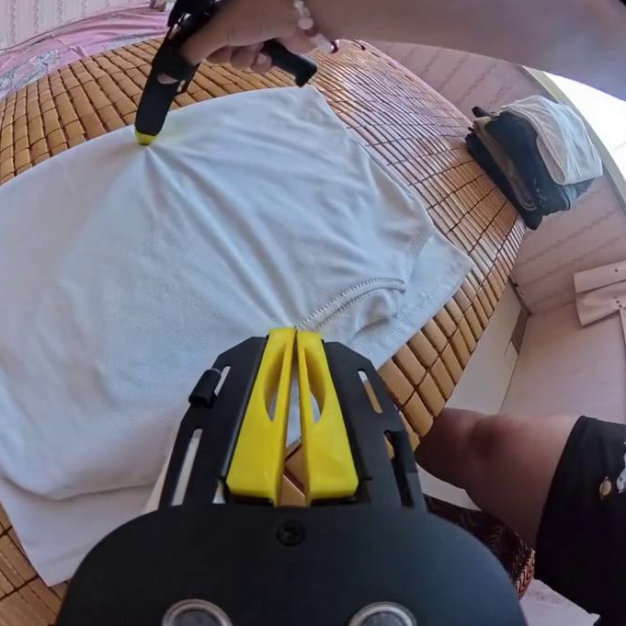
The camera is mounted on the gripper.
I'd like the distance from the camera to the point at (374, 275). 222 mm.
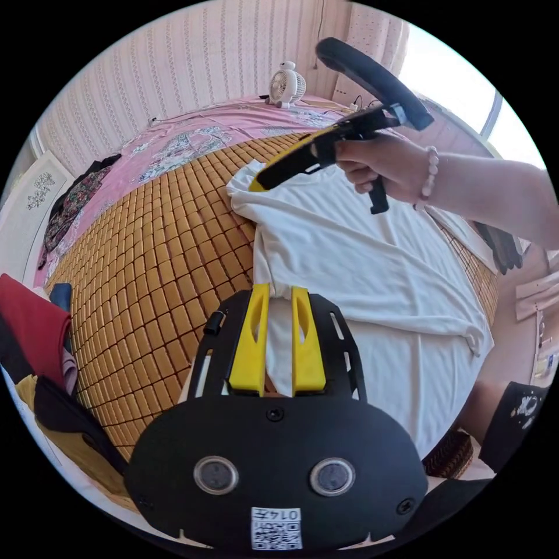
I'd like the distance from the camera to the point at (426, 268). 235 mm.
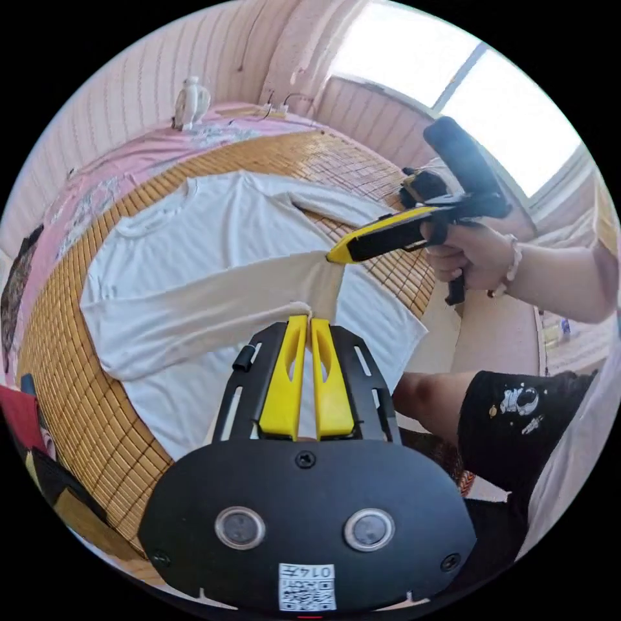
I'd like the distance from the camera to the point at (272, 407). 66 mm.
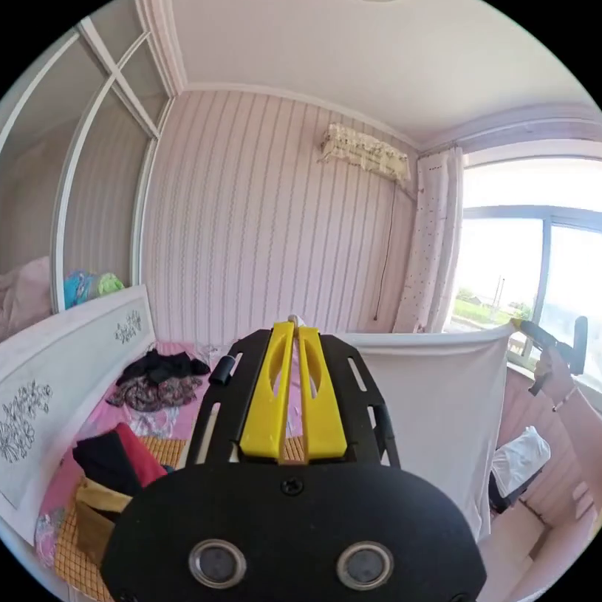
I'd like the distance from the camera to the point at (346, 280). 2091 mm.
